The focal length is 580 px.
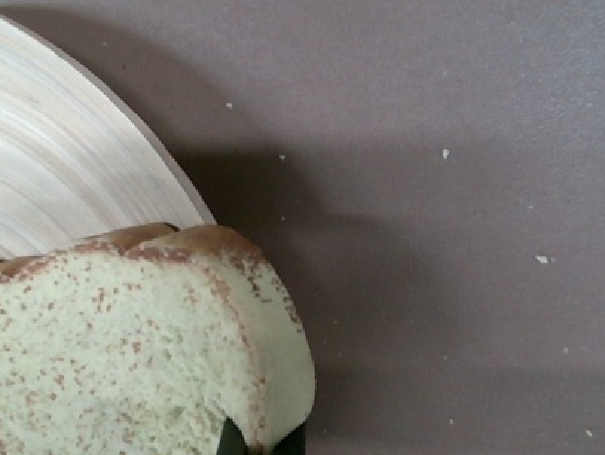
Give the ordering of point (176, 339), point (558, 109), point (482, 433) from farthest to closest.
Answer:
point (482, 433) > point (558, 109) > point (176, 339)

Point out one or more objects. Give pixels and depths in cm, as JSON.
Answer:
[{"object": "slice", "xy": [121, 372], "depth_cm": 16.4}]

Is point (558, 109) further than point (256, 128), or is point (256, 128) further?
point (256, 128)

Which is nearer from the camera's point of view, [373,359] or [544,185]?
[544,185]

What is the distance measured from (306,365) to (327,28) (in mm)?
107

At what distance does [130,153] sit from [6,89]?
51 millimetres

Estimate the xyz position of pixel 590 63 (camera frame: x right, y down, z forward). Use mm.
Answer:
(85, -48, 170)

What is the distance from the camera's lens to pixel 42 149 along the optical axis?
196mm

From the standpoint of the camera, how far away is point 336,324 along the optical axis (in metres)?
0.202

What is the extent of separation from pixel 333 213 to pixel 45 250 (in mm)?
108

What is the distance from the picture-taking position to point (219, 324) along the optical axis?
0.143 metres

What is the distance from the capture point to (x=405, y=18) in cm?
18.0

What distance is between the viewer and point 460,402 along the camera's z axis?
19.6 centimetres

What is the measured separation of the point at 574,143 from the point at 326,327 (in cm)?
10.0

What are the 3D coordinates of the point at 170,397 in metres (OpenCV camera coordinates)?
(-0.037, 0.047, 0.158)

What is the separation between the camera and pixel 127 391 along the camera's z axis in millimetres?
165

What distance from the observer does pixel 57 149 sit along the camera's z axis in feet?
0.635

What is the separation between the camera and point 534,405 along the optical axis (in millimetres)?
190
